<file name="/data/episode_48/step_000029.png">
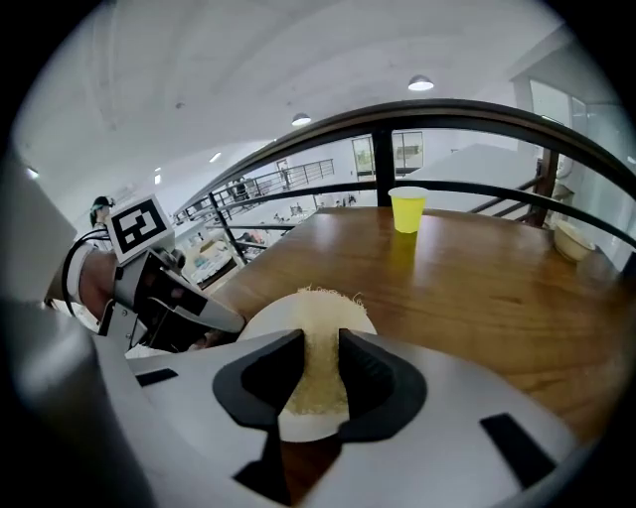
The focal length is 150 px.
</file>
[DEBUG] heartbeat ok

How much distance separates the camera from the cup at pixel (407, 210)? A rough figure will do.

From the viewpoint of this photo, the cup at pixel (407, 210) is 24 cm away.

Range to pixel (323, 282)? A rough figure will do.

Relative to the camera, pixel (323, 282) sits at a depth of 22 cm.

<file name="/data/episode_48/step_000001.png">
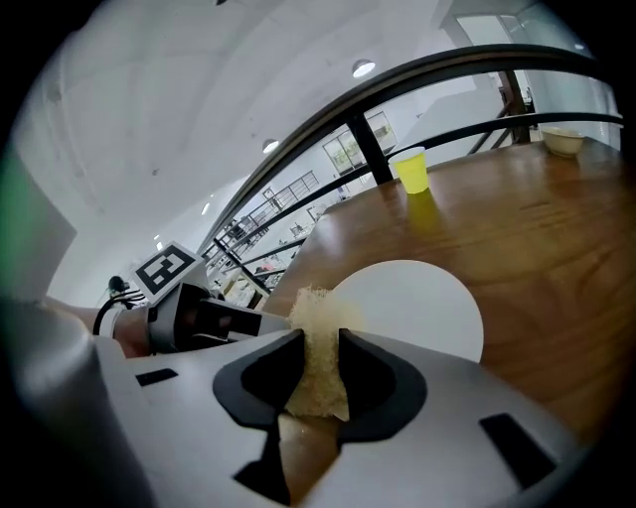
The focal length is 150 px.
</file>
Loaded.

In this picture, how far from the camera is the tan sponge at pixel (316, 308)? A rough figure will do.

The distance between the lens and the tan sponge at pixel (316, 308) is 11 cm.

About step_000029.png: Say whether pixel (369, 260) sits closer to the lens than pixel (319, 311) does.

No.

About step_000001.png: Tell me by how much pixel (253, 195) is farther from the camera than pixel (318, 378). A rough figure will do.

From the viewpoint, pixel (253, 195) is farther than pixel (318, 378) by approximately 62 cm.

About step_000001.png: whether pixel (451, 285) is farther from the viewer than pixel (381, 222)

No.

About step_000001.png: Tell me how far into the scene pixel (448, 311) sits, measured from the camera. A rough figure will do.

The camera is separated from pixel (448, 311) by 10 cm.

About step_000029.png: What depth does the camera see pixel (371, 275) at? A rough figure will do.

Along the camera's viewing axis, pixel (371, 275) is 21 cm out.

